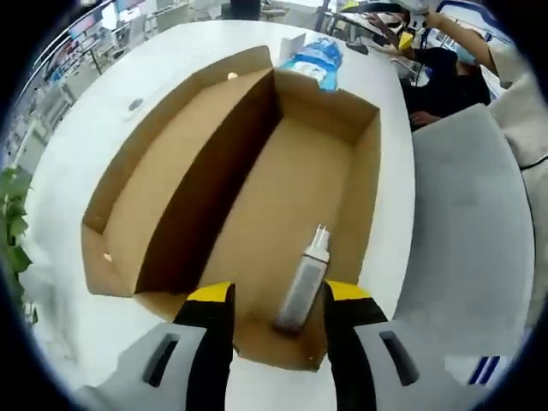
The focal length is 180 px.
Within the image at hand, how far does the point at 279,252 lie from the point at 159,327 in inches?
6.28

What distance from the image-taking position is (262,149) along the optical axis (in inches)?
9.60

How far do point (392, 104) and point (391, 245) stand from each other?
0.365m

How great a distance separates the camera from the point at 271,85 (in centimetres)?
20.7

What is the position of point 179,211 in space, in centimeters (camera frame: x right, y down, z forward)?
(-8.6, 0.7, 13.6)

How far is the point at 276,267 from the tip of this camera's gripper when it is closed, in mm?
73

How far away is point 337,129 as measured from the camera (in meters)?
0.249

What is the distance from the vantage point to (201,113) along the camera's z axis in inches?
7.23

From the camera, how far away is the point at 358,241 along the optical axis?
14.2cm

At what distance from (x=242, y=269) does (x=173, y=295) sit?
0.273ft

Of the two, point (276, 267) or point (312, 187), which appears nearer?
point (276, 267)

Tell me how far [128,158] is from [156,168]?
8.8cm

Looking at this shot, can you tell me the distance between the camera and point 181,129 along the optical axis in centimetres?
18.5

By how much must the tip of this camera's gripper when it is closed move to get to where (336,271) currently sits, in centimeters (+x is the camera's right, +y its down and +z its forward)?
(5.5, 1.4, 3.2)

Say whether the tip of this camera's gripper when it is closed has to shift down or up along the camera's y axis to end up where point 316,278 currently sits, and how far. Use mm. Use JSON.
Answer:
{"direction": "down", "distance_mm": 25}

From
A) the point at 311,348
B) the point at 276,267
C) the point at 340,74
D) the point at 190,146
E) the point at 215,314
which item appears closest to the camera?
the point at 215,314

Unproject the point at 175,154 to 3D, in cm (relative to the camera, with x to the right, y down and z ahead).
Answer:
(-10.3, -4.8, 15.2)

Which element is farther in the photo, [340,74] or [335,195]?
[340,74]

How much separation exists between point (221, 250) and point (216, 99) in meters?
0.185

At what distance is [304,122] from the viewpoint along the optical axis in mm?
263

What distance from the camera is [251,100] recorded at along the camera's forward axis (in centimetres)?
18.2

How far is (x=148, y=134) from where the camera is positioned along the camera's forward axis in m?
0.202

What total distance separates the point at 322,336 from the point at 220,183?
18.1 cm

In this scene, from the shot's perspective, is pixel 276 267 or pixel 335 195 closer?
pixel 276 267

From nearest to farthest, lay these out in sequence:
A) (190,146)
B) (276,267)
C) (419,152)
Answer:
(190,146)
(276,267)
(419,152)

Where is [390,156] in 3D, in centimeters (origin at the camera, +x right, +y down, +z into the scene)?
(20.0, -8.7, 27.9)

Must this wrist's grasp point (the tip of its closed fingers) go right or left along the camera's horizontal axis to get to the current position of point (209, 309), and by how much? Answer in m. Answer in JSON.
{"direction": "left", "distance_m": 0.033}
